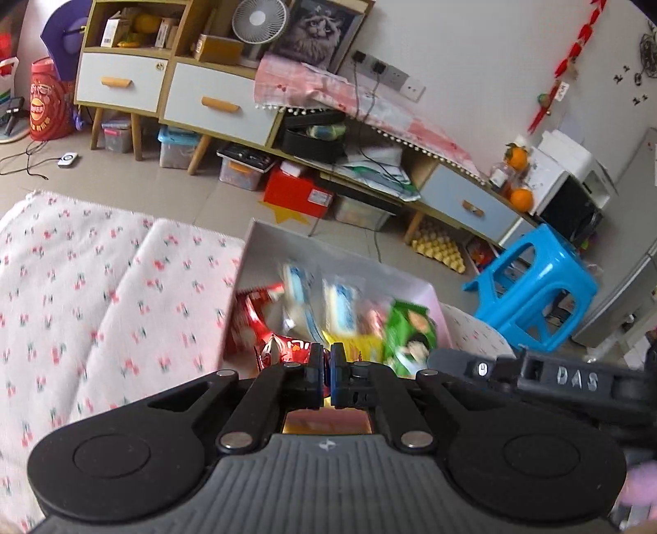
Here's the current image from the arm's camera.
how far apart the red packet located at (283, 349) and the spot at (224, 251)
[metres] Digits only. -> 0.16
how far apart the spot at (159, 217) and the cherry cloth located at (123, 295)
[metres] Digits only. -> 0.64
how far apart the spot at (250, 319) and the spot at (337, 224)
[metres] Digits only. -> 0.89
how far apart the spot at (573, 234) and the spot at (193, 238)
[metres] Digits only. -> 1.57
